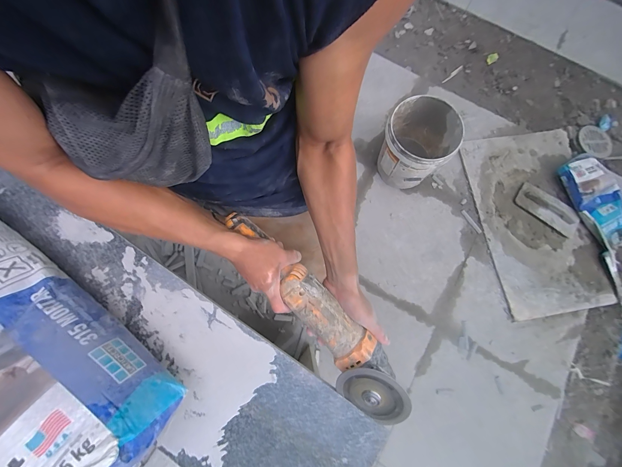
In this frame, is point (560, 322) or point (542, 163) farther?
point (542, 163)

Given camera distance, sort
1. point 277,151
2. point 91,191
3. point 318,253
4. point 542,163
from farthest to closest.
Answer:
point 542,163 > point 318,253 > point 277,151 > point 91,191

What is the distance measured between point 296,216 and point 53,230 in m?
0.413

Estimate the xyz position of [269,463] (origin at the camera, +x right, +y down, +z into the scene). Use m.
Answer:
(-0.060, 0.334, 0.384)

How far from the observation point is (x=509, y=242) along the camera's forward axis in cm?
120.9

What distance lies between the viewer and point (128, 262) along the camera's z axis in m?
0.442

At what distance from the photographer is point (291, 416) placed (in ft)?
1.309

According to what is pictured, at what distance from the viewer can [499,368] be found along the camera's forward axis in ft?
3.579

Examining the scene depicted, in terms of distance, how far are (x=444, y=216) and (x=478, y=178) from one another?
254 millimetres

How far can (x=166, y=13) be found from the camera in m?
0.153

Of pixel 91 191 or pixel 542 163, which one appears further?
pixel 542 163

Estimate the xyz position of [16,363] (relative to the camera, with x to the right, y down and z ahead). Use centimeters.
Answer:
(-32.9, 14.5, 29.5)

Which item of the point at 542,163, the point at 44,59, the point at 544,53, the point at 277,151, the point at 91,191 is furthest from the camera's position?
the point at 544,53

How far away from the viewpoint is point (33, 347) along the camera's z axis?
0.306 m

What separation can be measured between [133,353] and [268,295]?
7.42 inches

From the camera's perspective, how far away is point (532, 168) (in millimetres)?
1286

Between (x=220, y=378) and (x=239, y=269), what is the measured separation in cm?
17.8

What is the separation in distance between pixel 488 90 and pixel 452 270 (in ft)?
3.435

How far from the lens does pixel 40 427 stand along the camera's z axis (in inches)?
10.72

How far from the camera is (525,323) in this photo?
1.133m

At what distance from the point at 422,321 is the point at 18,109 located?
1.279 m

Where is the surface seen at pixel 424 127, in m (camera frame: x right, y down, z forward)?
(0.535, -0.497, 1.243)

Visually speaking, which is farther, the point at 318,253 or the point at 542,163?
the point at 542,163
